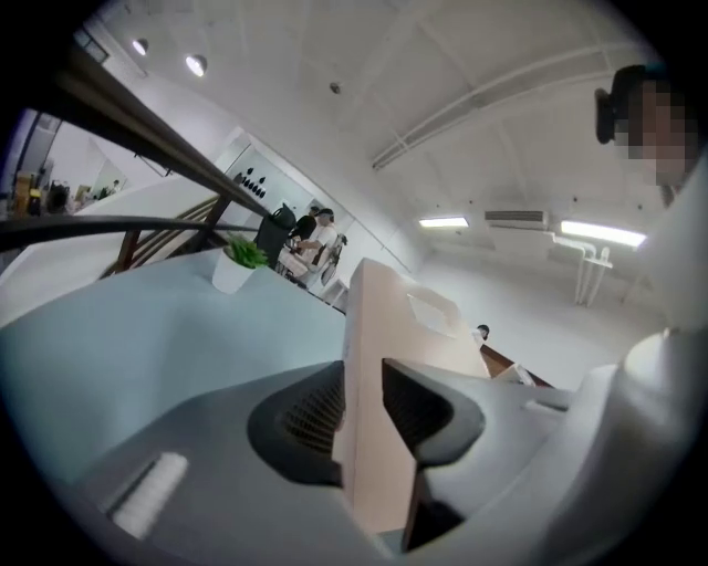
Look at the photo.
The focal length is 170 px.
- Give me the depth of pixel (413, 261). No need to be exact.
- About 460 centimeters
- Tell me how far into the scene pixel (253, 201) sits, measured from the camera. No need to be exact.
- About 88 centimeters
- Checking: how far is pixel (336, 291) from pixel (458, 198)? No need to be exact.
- About 333 centimeters
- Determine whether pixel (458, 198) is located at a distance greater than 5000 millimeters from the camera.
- No
